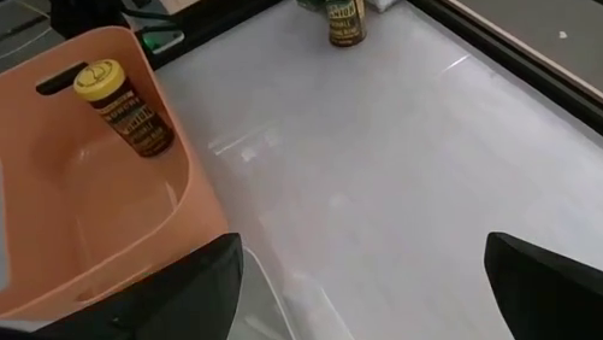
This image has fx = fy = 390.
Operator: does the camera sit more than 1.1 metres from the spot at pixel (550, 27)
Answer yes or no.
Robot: Yes.
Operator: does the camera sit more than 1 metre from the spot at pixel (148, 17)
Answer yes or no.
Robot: No.
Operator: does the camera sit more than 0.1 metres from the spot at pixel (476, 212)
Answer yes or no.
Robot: Yes.
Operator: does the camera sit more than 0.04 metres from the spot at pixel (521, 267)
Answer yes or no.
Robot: Yes.
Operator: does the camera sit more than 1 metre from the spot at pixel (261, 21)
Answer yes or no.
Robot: No.
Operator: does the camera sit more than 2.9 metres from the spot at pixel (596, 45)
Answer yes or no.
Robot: No.
